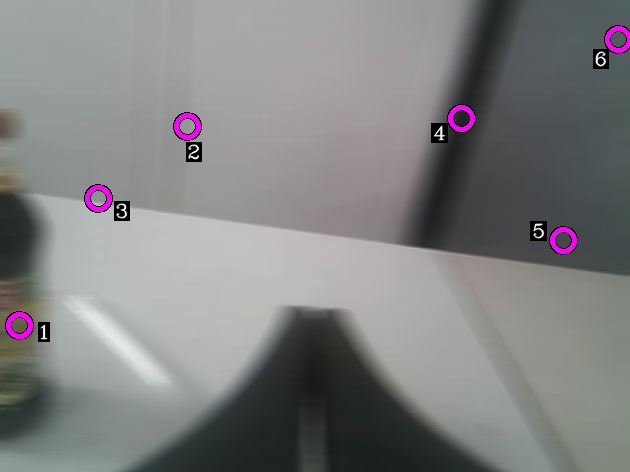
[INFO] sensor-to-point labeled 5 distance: 107.8 centimeters
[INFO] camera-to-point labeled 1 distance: 31.8 centimeters
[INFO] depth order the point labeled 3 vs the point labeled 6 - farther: The point labeled 3
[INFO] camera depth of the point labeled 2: 111.9 centimeters
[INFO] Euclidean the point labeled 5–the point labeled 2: 88.1 centimeters
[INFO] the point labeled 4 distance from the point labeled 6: 31.8 centimeters
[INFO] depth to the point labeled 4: 108.9 centimeters
